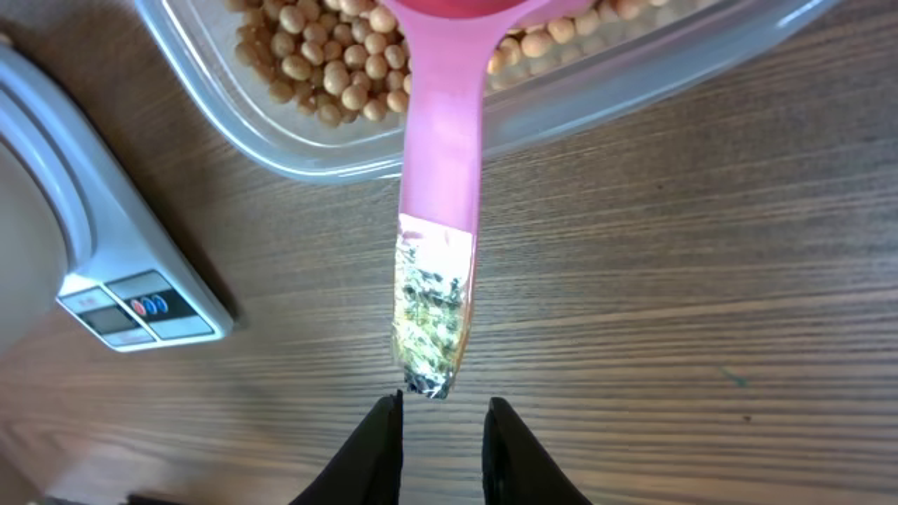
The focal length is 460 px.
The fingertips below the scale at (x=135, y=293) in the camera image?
yes
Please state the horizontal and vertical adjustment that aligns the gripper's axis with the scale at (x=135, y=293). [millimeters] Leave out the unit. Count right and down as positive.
[-204, 77]
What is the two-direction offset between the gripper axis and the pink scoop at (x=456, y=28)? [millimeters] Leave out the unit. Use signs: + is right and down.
[2, -74]
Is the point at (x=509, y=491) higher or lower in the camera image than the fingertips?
lower
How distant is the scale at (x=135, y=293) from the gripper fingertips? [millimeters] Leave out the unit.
285
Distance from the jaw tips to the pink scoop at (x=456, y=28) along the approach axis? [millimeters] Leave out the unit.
24
